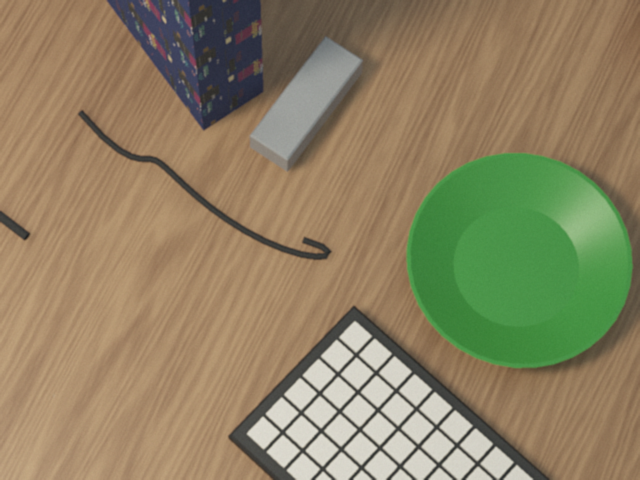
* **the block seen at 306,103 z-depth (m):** 1.38
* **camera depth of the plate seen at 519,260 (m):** 1.37
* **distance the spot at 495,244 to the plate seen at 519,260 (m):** 0.02
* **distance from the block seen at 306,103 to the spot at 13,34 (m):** 0.23
